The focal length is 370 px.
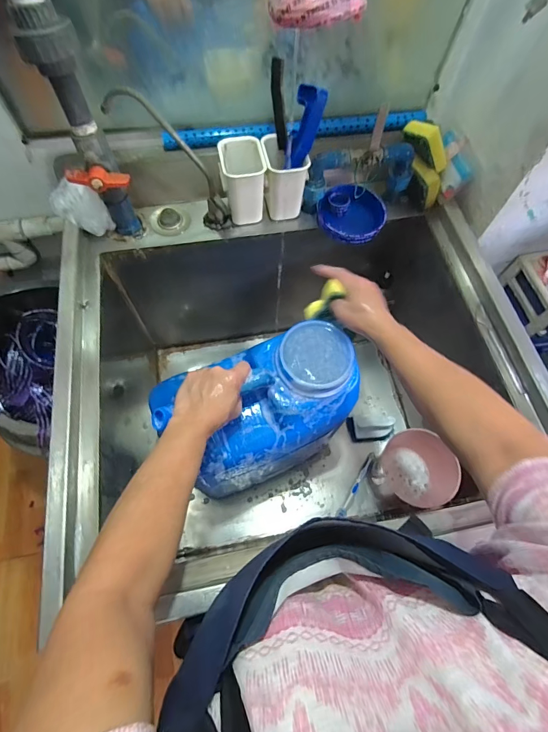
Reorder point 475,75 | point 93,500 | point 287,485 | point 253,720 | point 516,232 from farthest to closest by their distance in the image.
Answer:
point 287,485 > point 516,232 > point 475,75 > point 93,500 > point 253,720

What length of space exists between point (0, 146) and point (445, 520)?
0.93 metres

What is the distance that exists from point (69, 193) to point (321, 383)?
527mm

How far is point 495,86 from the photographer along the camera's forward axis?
1.876 feet

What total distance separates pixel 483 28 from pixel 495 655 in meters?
0.79

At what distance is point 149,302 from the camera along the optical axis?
952 mm

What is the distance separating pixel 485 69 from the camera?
0.58 meters

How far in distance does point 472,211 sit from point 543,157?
5.70 inches

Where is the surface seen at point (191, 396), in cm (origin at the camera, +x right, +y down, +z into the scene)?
(-10.7, 3.9, 47.4)

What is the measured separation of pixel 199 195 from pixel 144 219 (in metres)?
0.12

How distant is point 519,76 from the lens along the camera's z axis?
533 mm

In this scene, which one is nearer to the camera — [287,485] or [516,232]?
[516,232]

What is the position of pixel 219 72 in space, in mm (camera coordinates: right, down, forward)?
(-92, -494, 618)

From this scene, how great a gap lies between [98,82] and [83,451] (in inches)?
23.05

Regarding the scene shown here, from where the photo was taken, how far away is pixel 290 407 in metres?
0.54

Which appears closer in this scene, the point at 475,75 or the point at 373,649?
the point at 373,649

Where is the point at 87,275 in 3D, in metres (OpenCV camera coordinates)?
(-0.326, -0.158, 0.641)

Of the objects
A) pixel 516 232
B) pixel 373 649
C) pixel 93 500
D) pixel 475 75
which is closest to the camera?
pixel 373 649

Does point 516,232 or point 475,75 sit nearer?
point 475,75

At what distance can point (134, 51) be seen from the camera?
549 mm

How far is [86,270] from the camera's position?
64.4 cm

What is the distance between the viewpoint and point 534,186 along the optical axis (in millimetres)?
586

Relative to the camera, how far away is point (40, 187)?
0.71 m
